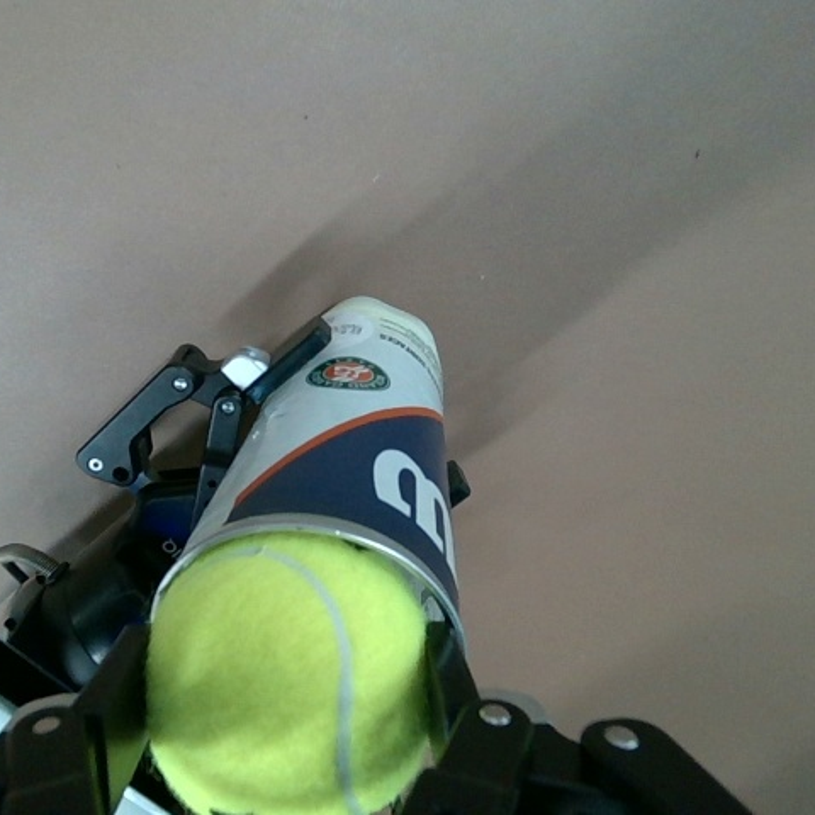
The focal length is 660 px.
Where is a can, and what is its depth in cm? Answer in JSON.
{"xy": [340, 457], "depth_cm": 16.6}
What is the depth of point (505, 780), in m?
0.093
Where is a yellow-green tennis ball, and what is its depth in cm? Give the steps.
Position in the image: (287, 680)
Endpoints: (148, 674), (423, 674)
Size in pixels = 423 - 148 = 275 px
Actual size ≈ 5.6 cm
Depth = focal length · actual size / size in pixels = 660 · 5.6 / 275 = 13.4 cm
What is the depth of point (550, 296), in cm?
33.7
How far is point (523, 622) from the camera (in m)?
0.430
